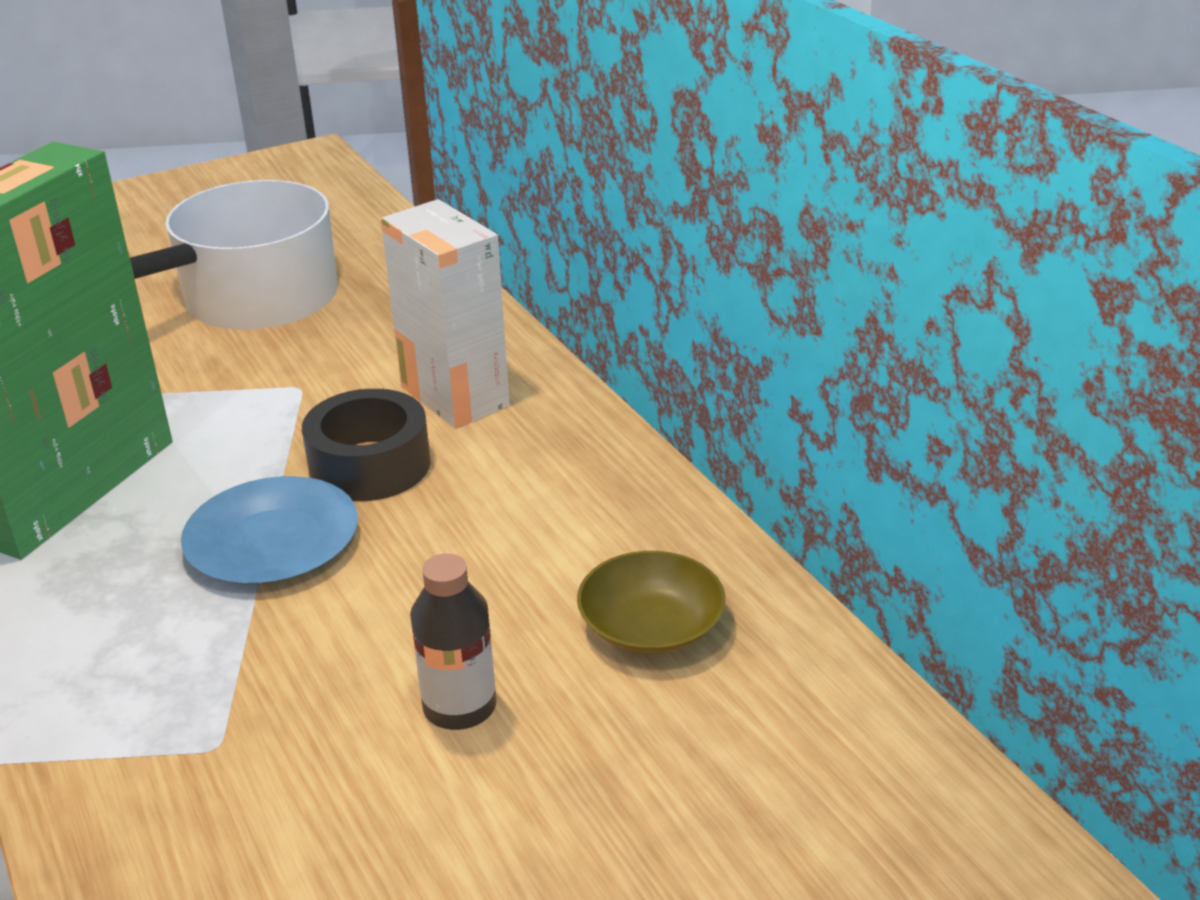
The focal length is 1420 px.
Before I pick it up, is the bottle wider than 0.1 m?
no

Would the roll of tape make it through a 0.24 m-wide passage?
yes

Find the real distance, not the image one, between the bottle @ (453, 646) and the bowl @ (651, 601).
approx. 0.20 m

